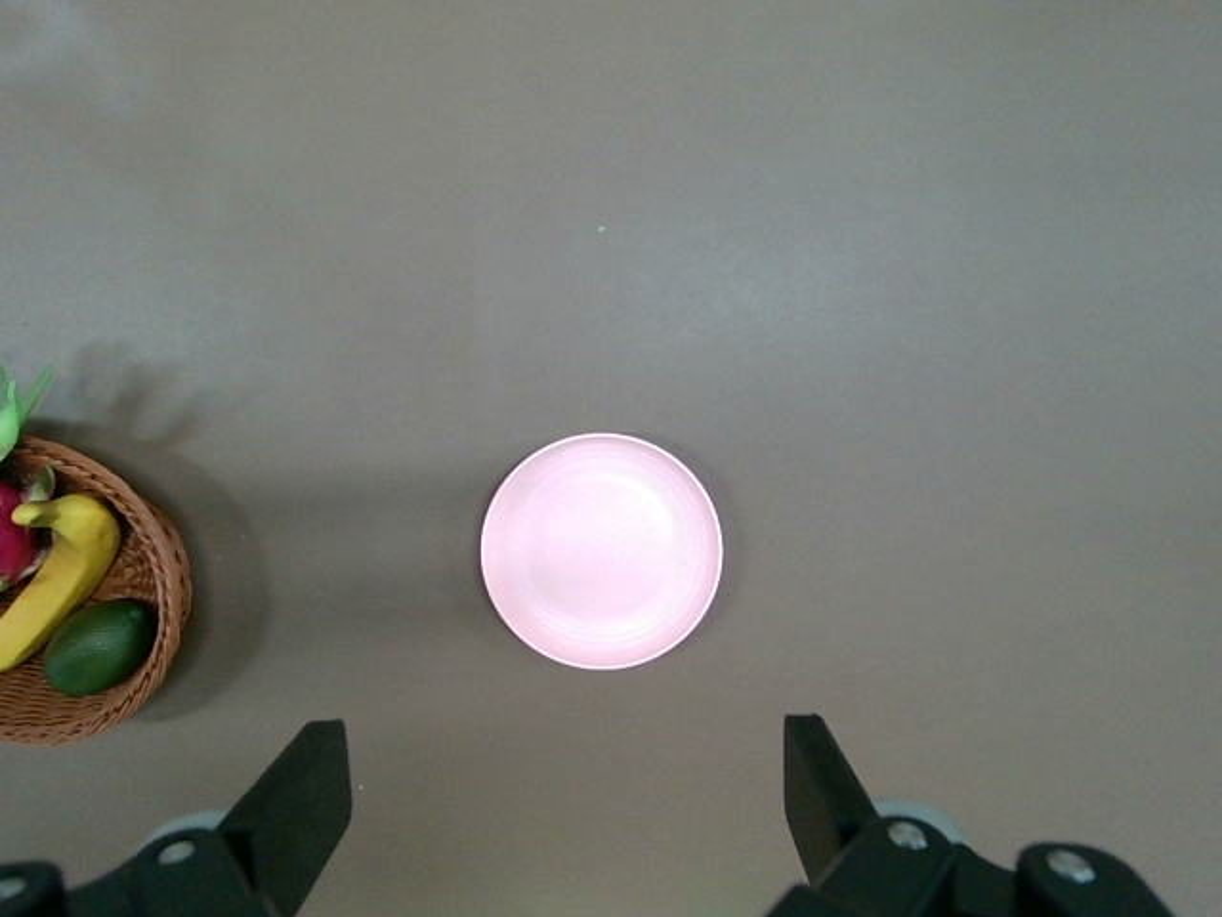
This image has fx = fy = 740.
the pink plate at column 600, row 549, width
(Unit: m) 0.195
